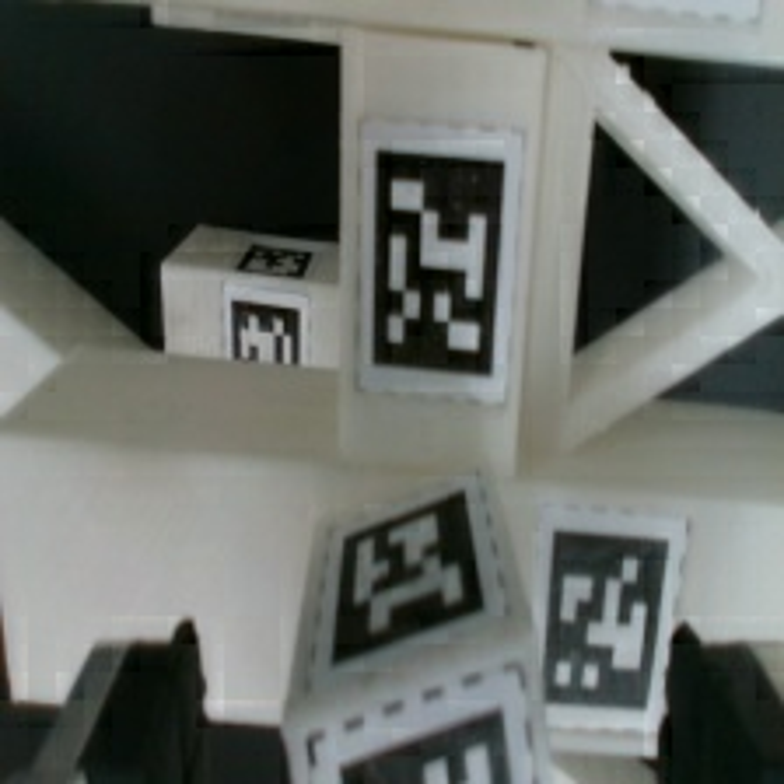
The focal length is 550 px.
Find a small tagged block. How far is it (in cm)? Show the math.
Pixel: (418, 652)
Edge pixels: (302, 630), (530, 630)
Apparent size = 530 - 302 = 228 px
True size ≈ 3.0 cm
Distance = focal length * true size / apparent size = 550 * 3.0 / 228 = 7.2 cm
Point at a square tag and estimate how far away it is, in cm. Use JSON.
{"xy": [607, 582], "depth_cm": 9.8}
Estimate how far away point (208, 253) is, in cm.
17.5
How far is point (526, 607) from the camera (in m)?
0.066
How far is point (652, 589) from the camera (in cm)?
9.8
